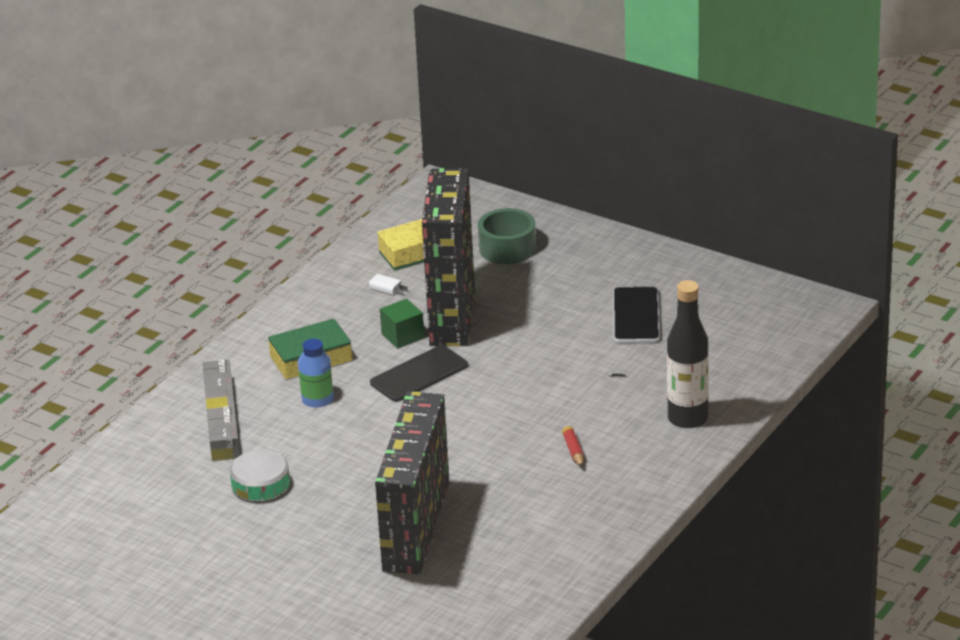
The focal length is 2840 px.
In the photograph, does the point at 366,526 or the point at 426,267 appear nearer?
the point at 366,526

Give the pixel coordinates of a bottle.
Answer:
(315, 375)

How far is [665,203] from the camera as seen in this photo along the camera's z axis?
4.559 meters

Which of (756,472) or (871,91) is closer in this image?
(756,472)

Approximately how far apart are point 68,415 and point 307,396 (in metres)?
1.709

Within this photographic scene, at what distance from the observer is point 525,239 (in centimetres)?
453.2

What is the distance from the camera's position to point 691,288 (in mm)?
4052

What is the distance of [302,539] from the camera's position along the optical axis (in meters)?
3.984

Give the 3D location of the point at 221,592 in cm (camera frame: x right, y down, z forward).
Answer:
(-35.5, 37.4, 389.6)

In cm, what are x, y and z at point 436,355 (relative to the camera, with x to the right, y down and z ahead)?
(-6.6, 5.4, 432.9)

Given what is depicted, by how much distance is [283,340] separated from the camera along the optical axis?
4.328 meters

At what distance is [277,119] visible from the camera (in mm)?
6727

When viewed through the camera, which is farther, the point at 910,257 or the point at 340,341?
the point at 910,257

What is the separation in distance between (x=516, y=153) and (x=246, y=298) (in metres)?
1.606

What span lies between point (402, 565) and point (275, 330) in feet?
2.105

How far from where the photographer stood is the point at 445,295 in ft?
14.136

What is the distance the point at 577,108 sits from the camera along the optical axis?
179.61 inches

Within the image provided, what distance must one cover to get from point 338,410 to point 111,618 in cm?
54.7
